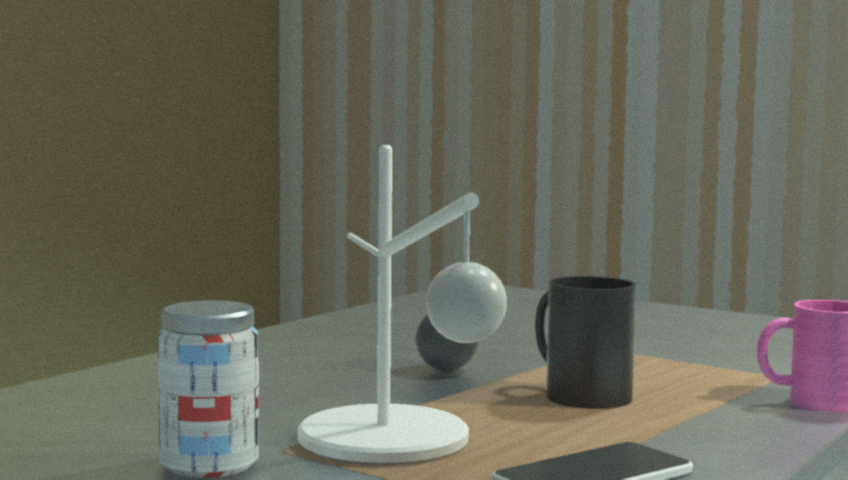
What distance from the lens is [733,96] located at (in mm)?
4284

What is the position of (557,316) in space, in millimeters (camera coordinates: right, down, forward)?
(126, 72, 1164)

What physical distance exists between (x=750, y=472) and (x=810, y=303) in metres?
0.295

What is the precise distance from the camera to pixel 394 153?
16.571 ft

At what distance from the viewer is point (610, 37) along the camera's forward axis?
14.776ft

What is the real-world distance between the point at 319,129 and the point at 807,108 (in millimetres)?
2046

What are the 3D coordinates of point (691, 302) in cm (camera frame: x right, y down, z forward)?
(96.1, 22.5, 443.8)

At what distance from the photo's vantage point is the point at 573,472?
36.84 inches

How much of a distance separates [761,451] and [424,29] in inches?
158.68

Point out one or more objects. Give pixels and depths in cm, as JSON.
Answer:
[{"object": "mug", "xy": [813, 355], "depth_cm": 116.0}, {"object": "jar", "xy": [208, 388], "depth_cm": 92.7}]

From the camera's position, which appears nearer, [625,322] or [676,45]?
[625,322]

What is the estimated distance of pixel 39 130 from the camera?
167.00 inches

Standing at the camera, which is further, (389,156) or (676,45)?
(676,45)

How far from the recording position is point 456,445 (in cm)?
100.5

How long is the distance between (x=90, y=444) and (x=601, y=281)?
1.667 ft

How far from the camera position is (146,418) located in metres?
1.106

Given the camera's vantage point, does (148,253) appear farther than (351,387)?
Yes

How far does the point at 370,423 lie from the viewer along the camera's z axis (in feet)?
3.426
